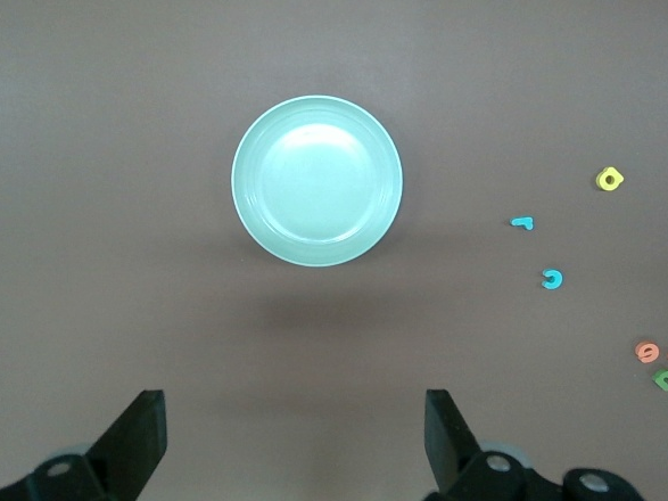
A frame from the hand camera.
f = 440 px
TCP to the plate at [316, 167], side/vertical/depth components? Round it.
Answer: The fingertips need to go 0 cm right, 11 cm up and 37 cm forward.
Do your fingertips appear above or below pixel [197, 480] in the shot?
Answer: The fingertips appear above pixel [197, 480] in the shot.
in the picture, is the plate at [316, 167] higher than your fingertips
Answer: Yes.
